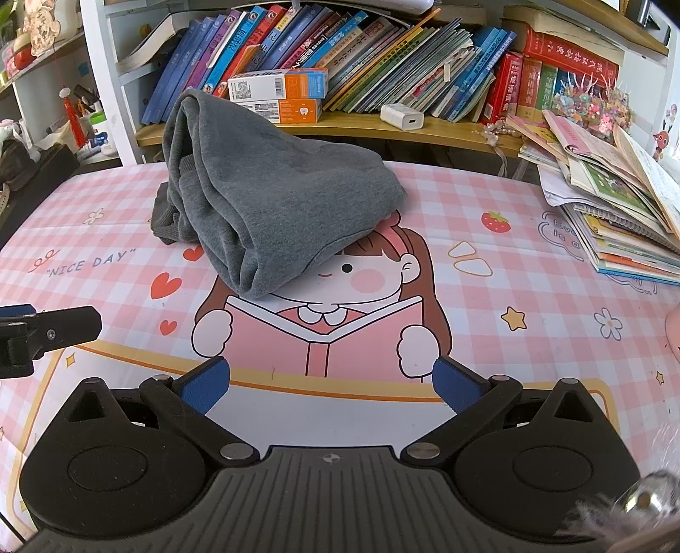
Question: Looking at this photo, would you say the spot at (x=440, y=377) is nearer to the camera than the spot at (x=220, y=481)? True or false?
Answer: false

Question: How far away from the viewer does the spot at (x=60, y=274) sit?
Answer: 29.3 cm

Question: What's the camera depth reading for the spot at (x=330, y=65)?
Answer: 41.0 cm

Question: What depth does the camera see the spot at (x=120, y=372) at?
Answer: 21.2 cm

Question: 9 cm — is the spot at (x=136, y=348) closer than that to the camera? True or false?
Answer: false

